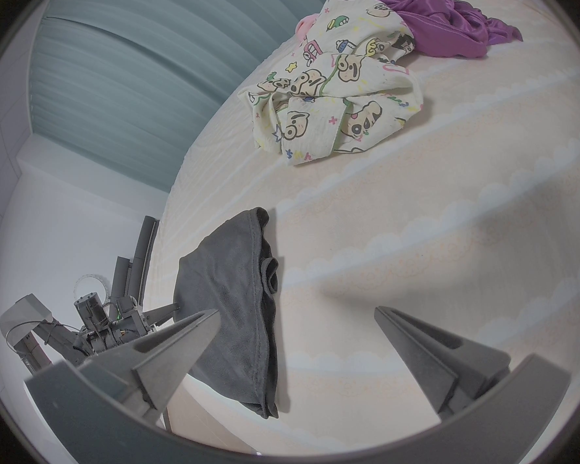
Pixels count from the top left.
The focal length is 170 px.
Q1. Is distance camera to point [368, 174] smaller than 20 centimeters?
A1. yes

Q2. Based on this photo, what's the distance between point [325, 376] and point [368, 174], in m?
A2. 0.169 meters or so.

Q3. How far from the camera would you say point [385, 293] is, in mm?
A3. 101 millimeters from the camera.

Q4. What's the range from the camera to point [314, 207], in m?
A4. Approximately 0.164 meters.

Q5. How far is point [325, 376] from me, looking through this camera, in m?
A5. The depth is 0.107 meters.

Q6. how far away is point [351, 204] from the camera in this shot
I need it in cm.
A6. Somewhere near 13.7 centimeters.

